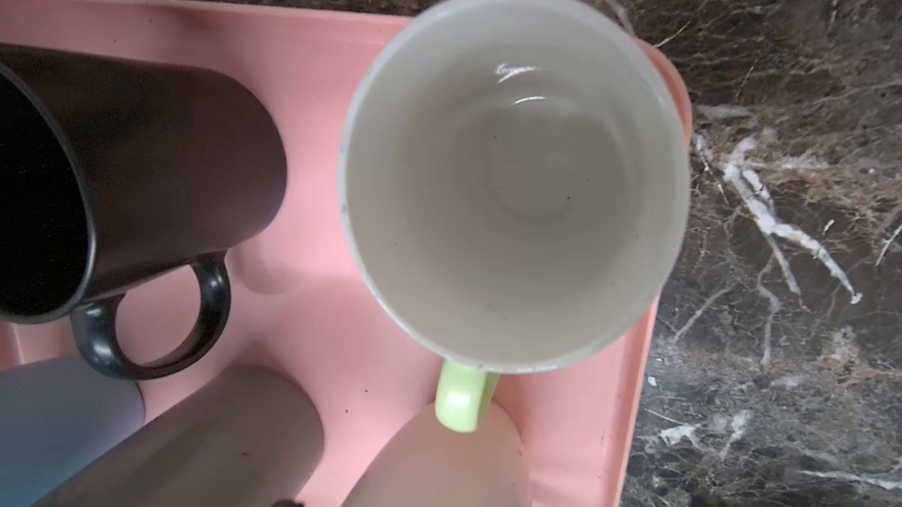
how wide is the light green cup @ (532, 142), more than 10 centimeters?
Answer: No.
How far is the light green cup @ (532, 142) from me, looking through this camera in centimetres? Tell me briefly.
Answer: The light green cup @ (532, 142) appears at a camera distance of 19.0 centimeters.
